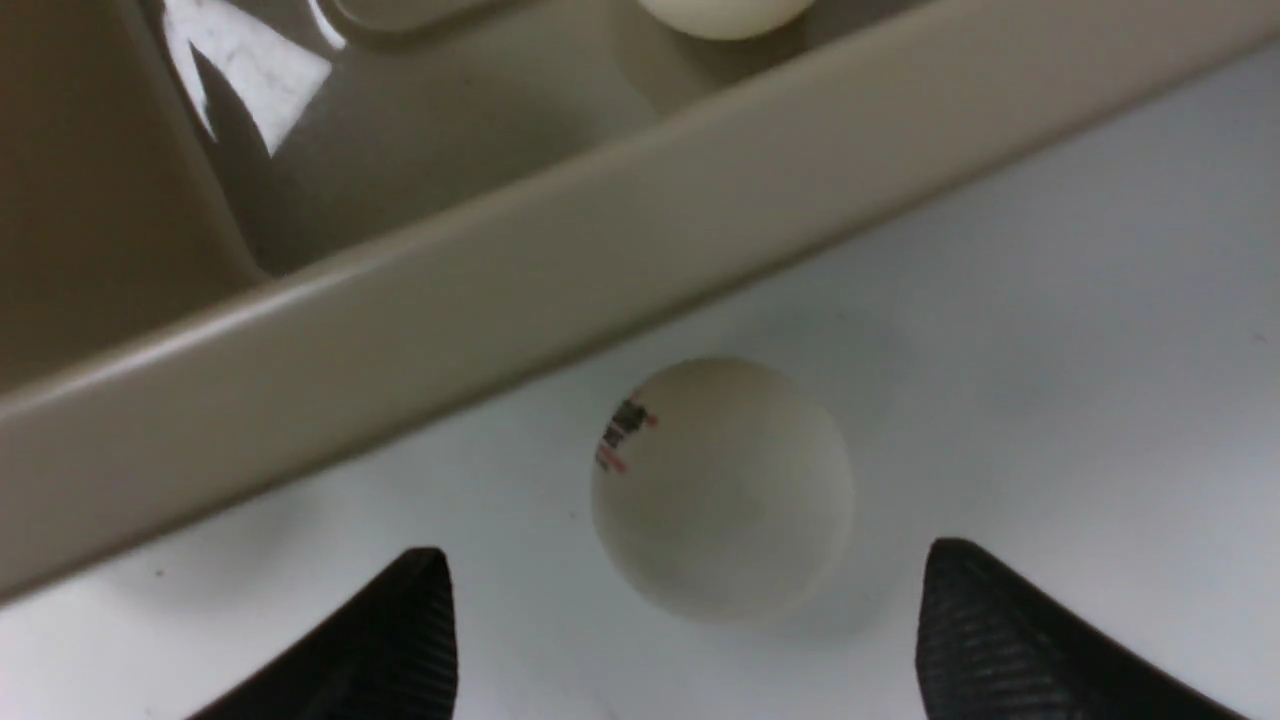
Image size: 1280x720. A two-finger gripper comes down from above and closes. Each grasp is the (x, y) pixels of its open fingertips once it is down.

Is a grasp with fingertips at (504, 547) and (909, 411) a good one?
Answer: Yes

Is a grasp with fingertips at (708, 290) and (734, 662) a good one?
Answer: Yes

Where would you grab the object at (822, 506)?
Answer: [[572, 605], [841, 352]]

